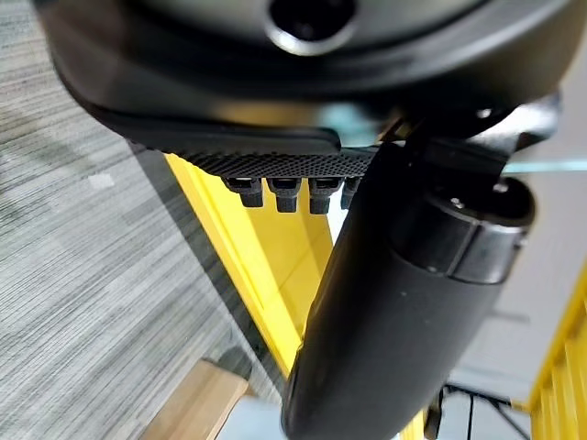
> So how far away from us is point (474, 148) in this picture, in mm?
61
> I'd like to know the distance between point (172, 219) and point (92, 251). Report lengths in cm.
21.0
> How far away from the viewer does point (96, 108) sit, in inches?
2.3
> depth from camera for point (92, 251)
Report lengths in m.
0.626
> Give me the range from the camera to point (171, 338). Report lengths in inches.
33.1
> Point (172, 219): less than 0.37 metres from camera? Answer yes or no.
No.
